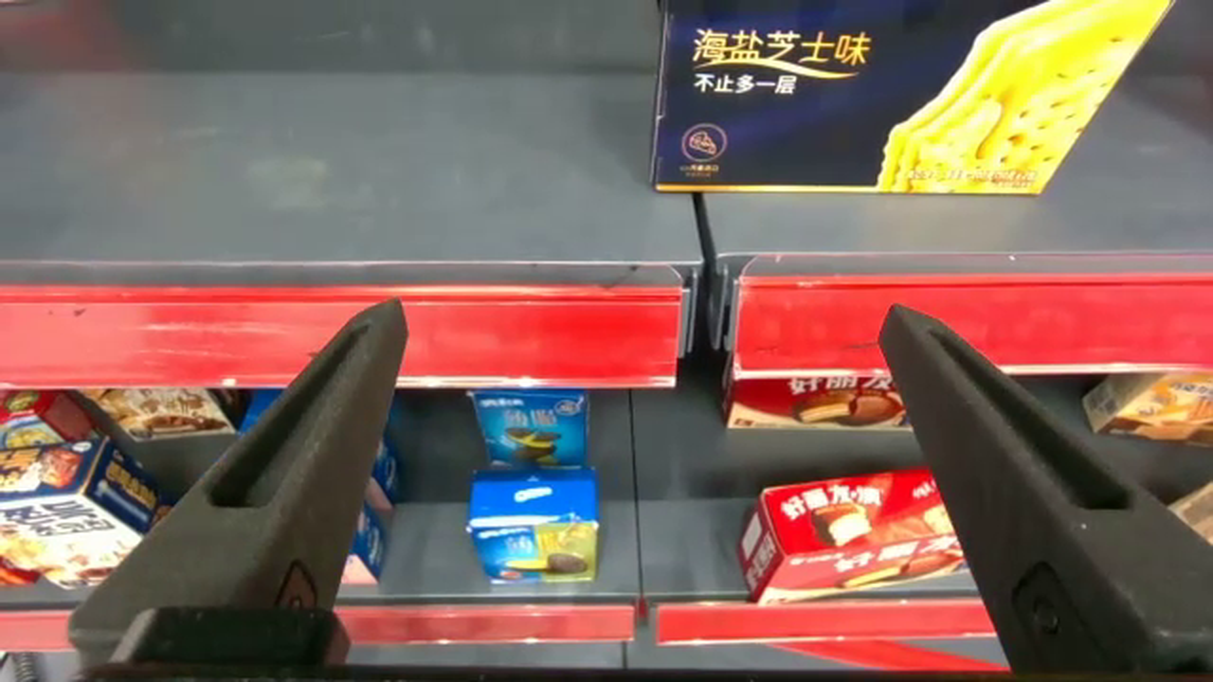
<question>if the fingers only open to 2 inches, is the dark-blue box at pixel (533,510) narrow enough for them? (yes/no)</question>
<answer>no</answer>
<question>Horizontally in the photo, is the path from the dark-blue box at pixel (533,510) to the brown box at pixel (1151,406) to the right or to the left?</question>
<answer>right</answer>
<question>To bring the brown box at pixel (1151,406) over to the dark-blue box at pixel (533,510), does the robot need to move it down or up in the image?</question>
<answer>down</answer>
